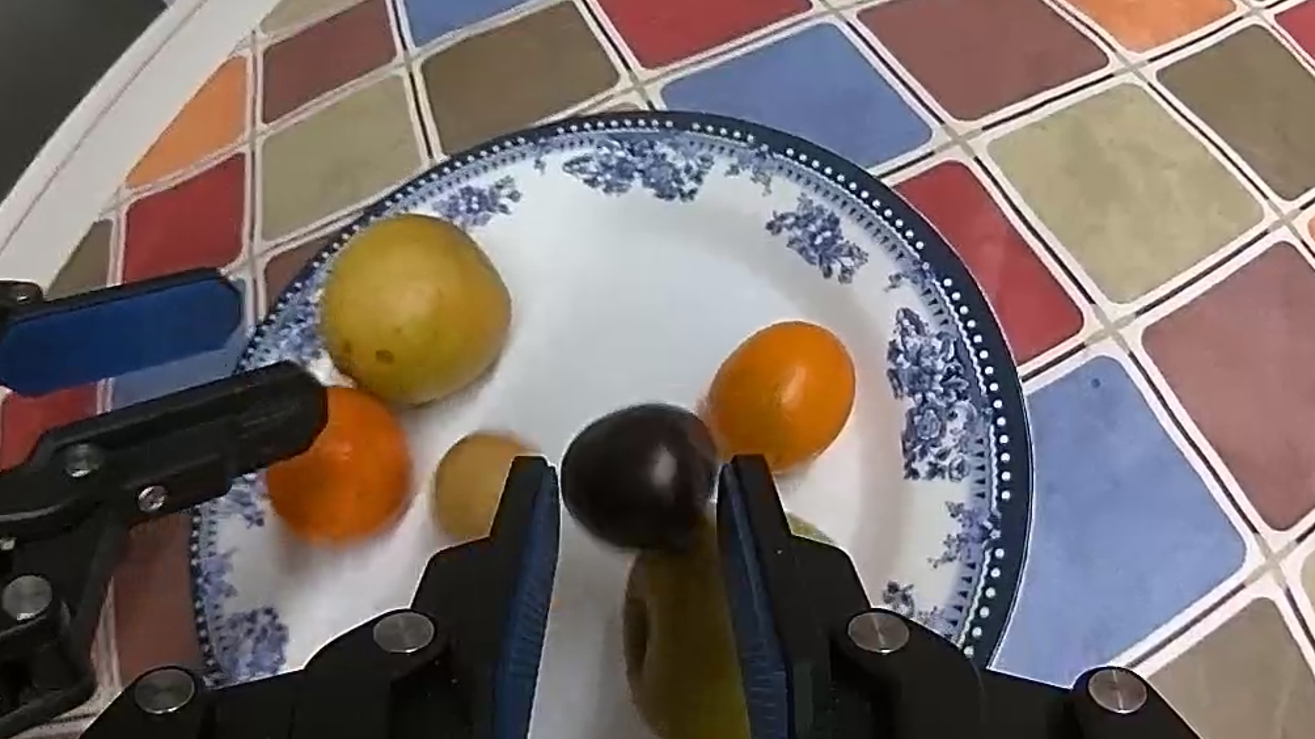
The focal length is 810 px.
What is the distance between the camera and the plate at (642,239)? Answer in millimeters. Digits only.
227
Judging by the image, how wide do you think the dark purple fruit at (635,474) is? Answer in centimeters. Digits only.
2.3
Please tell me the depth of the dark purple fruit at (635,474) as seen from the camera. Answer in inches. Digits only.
4.5
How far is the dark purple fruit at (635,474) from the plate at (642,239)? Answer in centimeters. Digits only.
11.8
